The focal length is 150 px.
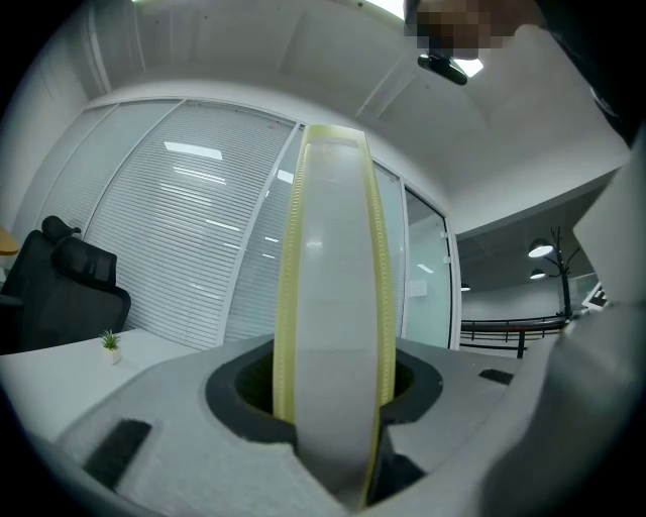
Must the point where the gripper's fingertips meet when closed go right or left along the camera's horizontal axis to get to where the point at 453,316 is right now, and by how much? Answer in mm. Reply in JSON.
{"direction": "right", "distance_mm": 1446}

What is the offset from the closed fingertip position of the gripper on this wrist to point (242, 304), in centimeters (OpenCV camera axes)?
(-37.7, 16.6, 53.4)

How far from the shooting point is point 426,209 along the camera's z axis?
5.203 feet

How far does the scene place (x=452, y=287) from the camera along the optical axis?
1.429 meters

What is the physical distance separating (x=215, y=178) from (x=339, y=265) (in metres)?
0.995

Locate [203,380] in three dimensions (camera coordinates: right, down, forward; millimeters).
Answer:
(-48, 50, 42)

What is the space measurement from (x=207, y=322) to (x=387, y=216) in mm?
1356

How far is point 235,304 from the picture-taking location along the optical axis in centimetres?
63.1

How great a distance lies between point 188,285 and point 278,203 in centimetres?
62.4

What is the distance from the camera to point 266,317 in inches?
26.38

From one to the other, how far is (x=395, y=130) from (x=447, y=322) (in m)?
2.587

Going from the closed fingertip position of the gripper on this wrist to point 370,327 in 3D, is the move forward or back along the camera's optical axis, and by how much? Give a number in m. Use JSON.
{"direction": "back", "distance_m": 0.054}

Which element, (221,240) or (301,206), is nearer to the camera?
(301,206)

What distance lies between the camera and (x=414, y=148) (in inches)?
70.02

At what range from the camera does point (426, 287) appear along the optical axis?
130.4 cm

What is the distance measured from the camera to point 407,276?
3.497 feet

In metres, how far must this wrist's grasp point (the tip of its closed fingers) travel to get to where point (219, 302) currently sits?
0.707

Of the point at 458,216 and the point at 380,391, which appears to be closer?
the point at 380,391

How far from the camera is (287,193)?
85.3cm

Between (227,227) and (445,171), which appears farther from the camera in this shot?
(445,171)

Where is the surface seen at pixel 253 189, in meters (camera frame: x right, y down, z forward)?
(-0.388, -0.387, 0.781)

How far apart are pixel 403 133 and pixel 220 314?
9.575 ft

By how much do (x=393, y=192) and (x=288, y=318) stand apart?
1540 mm

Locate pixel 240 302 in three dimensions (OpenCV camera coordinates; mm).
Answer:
(-377, 209, 642)

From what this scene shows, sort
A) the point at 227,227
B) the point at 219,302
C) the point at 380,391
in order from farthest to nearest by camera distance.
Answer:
the point at 227,227, the point at 219,302, the point at 380,391

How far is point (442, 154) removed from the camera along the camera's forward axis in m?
1.954

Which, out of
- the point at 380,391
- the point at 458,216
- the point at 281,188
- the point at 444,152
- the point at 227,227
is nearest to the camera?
the point at 380,391
